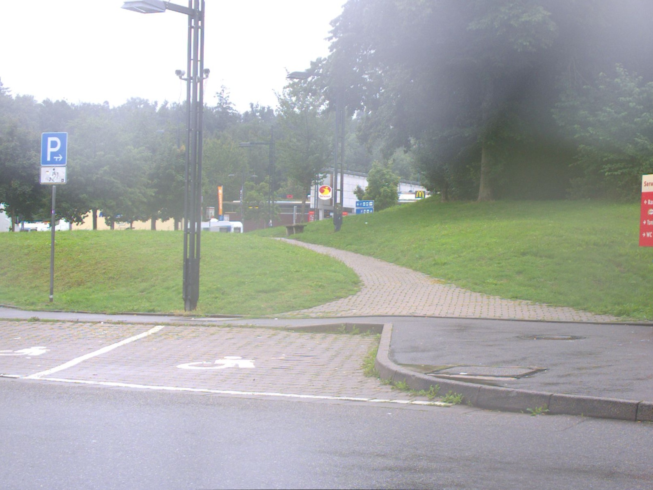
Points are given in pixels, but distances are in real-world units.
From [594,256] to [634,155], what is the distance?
12.9m

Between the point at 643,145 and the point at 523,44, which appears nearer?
the point at 643,145

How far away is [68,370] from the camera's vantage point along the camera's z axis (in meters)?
15.4

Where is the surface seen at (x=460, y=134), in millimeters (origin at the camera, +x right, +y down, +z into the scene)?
(4347, -3548, 45220)

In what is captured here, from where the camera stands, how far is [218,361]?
1627 centimetres

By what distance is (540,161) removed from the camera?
1963 inches

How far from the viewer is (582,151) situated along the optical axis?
47.9m

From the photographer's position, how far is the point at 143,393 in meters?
13.3

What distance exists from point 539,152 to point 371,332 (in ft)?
107

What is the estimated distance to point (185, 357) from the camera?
55.3 ft

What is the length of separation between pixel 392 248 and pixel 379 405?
80.9ft

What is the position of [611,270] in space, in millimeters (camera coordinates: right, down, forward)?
(5665, 494, 27890)

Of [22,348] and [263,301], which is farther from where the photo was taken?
[263,301]

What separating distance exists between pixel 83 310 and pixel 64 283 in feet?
12.9

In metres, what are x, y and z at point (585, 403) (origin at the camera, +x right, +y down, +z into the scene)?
(2.04, 1.24, 11.03)

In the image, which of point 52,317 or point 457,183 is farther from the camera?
point 457,183

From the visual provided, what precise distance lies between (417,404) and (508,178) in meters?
34.5

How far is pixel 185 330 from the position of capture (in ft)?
66.2

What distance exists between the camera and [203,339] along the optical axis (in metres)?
18.9

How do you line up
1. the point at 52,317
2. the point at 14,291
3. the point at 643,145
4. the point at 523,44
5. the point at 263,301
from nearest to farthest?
the point at 52,317, the point at 263,301, the point at 14,291, the point at 643,145, the point at 523,44

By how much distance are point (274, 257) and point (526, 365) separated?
14358 millimetres

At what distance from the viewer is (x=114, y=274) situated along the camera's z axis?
91.8 ft

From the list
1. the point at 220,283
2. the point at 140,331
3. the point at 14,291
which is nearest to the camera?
the point at 140,331
